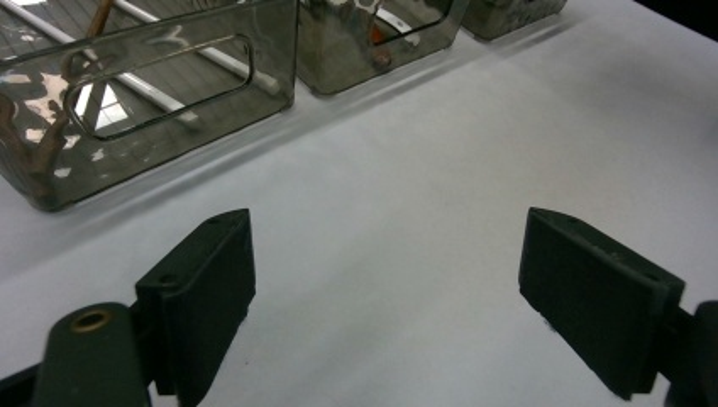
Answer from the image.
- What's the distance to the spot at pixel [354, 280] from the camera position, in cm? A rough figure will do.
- About 18 centimetres
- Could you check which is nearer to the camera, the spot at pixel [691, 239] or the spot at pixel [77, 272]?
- The spot at pixel [77, 272]
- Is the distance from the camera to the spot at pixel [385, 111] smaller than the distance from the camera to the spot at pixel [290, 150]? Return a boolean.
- False
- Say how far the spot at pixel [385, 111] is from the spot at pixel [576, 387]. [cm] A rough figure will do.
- About 19 centimetres
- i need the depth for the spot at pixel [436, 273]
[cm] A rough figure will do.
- About 19 centimetres
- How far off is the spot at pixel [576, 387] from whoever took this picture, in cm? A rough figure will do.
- About 17 centimetres
